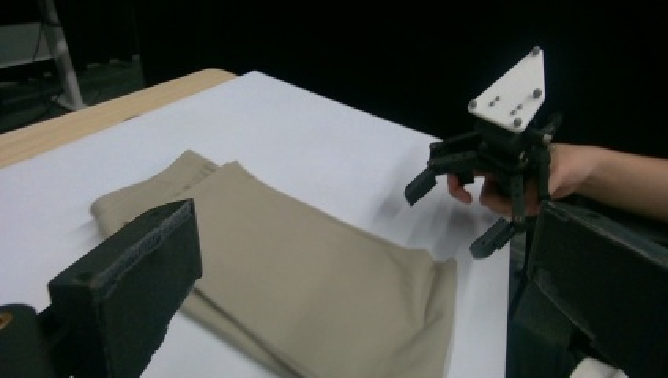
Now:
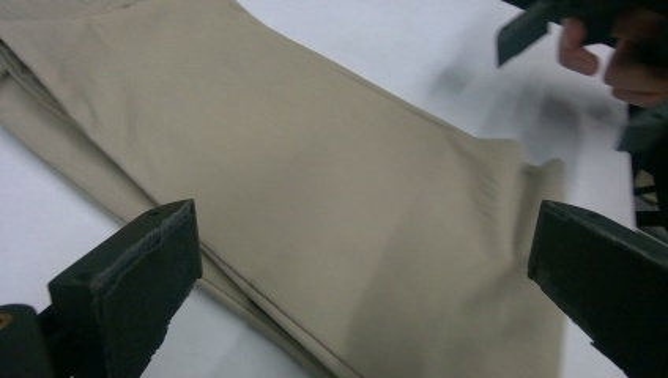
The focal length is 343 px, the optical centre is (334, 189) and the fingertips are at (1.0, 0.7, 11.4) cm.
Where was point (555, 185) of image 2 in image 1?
[450, 277]
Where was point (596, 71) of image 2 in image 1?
[471, 202]
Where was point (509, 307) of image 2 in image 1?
[418, 353]
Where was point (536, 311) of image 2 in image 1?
[430, 352]
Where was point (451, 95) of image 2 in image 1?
[388, 219]
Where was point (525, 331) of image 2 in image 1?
[422, 363]
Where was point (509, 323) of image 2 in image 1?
[417, 361]
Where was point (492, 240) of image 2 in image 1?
[411, 315]
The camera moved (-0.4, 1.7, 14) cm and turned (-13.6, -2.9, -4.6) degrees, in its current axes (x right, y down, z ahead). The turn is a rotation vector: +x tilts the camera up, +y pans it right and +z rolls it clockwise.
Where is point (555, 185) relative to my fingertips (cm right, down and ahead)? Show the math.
In image 1: (450, 277)
Lens distortion: small
With the camera's turn undone = (450, 277) rotated by (13.6, 2.9, 4.6) degrees = (461, 204)
Parallax in x = 461 - 555 = -94 px
Pixels from centre = 461 - 334 = 127 px
Depth = (focal length * move right - pixels from centre * move ahead) / parallax = (343 * (-0.4) - 127 * 14) / (-94) = (-137.2 - 1778) / (-94) = -1915.2 / (-94) = 20.4 cm
Right of the camera ≈ 13.3 cm
Down from the camera ≈ -0.3 cm
From the fingertips = (right, down, depth) - fingertips = (13.3, -0.3, 20.4) - (1.0, 0.7, 11.4) = (12.3, -1.0, 9.0) cm
If I closed now, would that point be between the fingertips? no
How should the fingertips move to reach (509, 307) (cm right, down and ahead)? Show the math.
In image 1: (418, 353)
Lens distortion: small
With the camera's turn undone = (418, 353) rotated by (13.6, 2.9, 4.6) degrees = (420, 269)
Parallax in x = 420 - 509 = -89 px
Pixels from centre = 420 - 334 = 86 px
Depth = (focal length * move right - pixels from centre * move ahead) / parallax = (343 * (-0.4) - 86 * 14) / (-89) = (-137.2 - 1204) / (-89) = -1341.2 / (-89) = 15.1 cm
Right of the camera = (x - centre x) * depth / focal length = (509 - 334) * 15.1 / 343 = 7.7 cm
Down from the camera = (y - centre y) * depth / focal length = (307 - 189) * 15.1 / 343 = 5.2 cm
From the fingertips = (right, down, depth) - fingertips = (7.7, 5.2, 15.1) - (1.0, 0.7, 11.4) = (6.7, 4.5, 3.7) cm
If I closed now, would that point be between the fingertips? no
